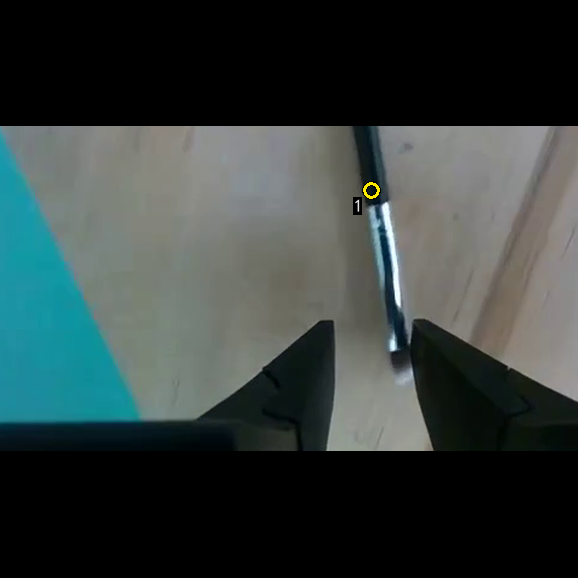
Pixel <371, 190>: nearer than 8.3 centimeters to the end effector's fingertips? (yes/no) Yes.
